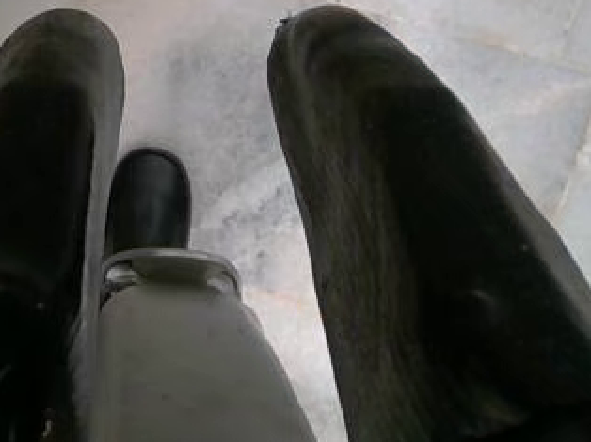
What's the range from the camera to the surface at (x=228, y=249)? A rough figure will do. approx. 26 inches
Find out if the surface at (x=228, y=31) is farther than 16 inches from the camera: yes
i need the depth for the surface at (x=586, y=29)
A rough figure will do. approx. 26 inches
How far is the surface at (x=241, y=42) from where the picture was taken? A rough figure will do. approx. 25 inches
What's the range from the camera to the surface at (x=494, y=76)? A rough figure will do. approx. 26 inches
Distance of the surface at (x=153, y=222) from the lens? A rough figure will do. approx. 24 inches
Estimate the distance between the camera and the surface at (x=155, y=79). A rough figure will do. approx. 24 inches
